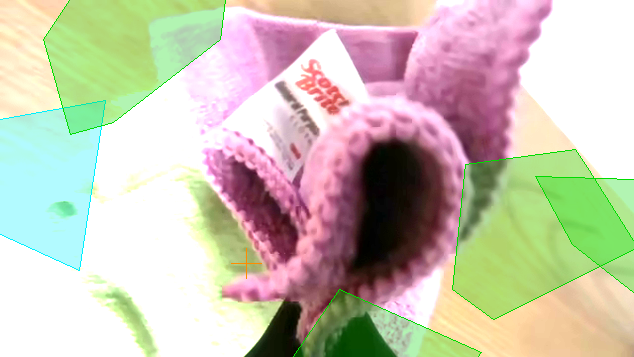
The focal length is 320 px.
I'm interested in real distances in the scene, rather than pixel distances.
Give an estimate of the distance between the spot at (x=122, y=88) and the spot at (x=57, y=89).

about 30mm

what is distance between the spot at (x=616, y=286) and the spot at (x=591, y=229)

about 91mm

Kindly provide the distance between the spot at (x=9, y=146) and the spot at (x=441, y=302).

about 318mm

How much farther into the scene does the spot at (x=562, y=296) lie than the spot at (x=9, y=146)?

about 187mm

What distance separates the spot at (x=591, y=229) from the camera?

about 371mm

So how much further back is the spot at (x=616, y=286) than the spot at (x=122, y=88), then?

about 212mm

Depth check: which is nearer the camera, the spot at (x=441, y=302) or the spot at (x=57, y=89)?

the spot at (x=57, y=89)

